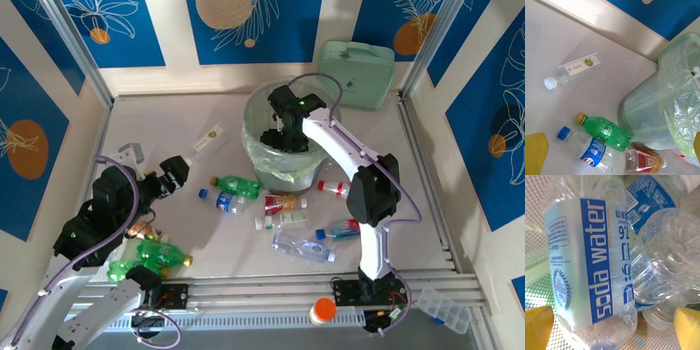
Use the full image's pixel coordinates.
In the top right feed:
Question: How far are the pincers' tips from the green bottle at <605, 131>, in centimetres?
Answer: Close to 29 cm.

